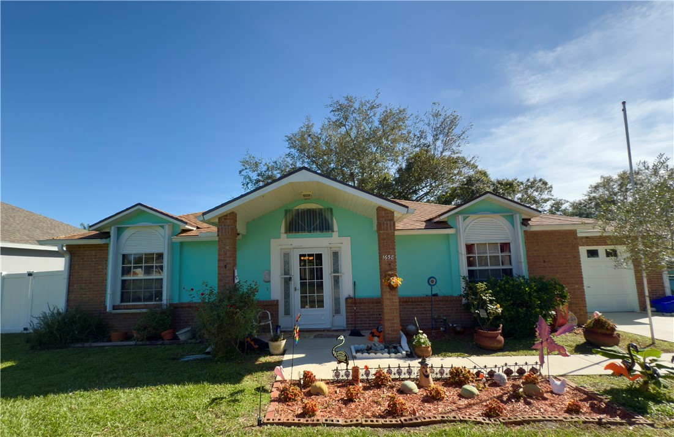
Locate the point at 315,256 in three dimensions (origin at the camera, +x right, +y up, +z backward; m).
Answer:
(-0.62, -1.11, -9.52)

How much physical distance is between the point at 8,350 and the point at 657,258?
14.5 meters

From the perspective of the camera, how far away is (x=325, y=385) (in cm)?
489

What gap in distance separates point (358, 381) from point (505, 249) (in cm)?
629

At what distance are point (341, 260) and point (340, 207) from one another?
1566 mm

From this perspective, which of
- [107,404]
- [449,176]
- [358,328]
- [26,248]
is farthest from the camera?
[449,176]

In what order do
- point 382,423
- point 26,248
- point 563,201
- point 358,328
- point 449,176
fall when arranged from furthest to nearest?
point 563,201, point 449,176, point 26,248, point 358,328, point 382,423

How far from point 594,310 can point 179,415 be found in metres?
13.3

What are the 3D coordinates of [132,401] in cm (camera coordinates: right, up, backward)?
(-293, -262, -468)

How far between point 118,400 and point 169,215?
5492 mm

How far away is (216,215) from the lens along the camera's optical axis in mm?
7328

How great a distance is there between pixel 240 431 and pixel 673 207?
774 centimetres

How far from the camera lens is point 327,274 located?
31.0 ft

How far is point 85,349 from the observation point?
8.00 m

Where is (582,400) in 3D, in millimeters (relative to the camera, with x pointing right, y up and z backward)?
(3383, -2506, -4500)

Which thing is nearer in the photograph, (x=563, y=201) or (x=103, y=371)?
(x=103, y=371)

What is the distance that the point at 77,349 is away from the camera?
26.2 ft

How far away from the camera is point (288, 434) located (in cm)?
372

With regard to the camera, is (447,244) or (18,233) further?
(18,233)

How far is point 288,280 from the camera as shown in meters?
9.45

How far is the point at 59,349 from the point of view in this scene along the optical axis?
800 cm

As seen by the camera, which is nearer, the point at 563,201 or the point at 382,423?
the point at 382,423

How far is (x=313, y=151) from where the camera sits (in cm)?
2227
